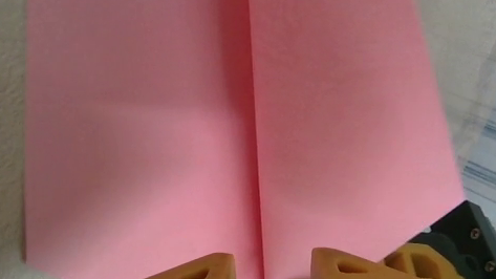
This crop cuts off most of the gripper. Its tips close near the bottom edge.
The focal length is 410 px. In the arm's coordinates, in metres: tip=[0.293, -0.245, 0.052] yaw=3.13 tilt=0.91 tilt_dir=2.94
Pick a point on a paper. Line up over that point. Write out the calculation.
Paper: pixel (234, 94)
Going straight down, the gripper lands at: (168, 196)
Gap right in the image ≈ 0.026 m
Gap up in the image ≈ 0.021 m
Image right, in the arm's axes = (cos(yaw), sin(yaw)) = (cos(3.13), sin(3.13)) = (-1.000, 0.012)
Image up, in the arm's axes = (-sin(yaw), cos(yaw)) = (-0.012, -1.000)
Move = gap right × image right + gap up × image up = 0.026 × (-1.000, 0.012) + 0.021 × (-0.012, -1.000) = (-0.026, -0.021) m
New position = tip + move = (0.293, -0.245) + (-0.026, -0.021) = (0.267, -0.266) m
Distance to move = √((-0.026)² + (-0.021)²) = 0.033 m
Lined up before moving (within 0.02 m)? 0.033 ≥ 0.02, so no
